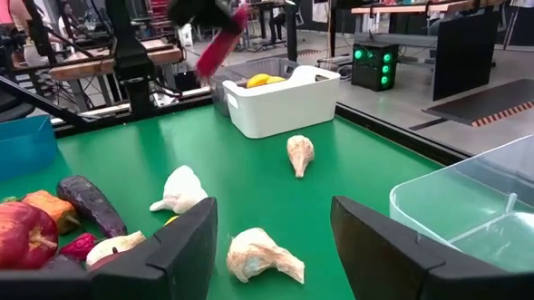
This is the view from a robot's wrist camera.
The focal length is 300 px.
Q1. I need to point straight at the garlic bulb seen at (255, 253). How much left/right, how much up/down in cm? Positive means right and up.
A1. [+0.0, -10.5]

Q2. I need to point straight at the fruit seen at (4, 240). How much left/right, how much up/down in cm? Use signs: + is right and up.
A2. [-21.9, -9.9]

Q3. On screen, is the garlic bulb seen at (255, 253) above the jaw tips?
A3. no

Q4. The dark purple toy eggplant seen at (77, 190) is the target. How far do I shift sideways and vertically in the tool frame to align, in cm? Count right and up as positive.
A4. [-21.3, -10.3]

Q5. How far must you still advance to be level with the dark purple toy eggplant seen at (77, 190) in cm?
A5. 22.6

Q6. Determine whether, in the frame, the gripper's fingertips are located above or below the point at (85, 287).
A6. above

